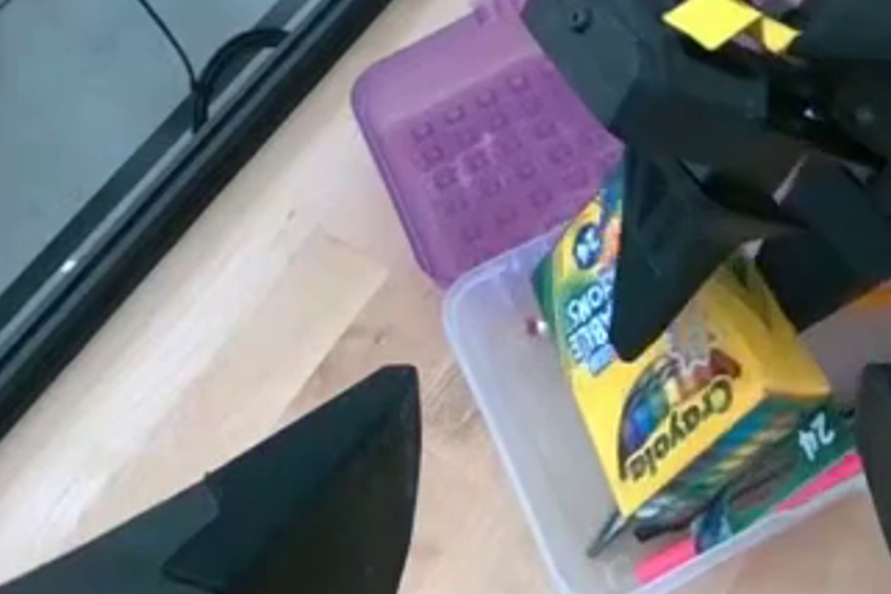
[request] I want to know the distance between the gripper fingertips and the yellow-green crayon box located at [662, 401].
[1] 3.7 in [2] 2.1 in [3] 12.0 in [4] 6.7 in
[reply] 4
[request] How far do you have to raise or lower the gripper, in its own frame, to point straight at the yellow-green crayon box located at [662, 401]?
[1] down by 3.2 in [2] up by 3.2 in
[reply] 1
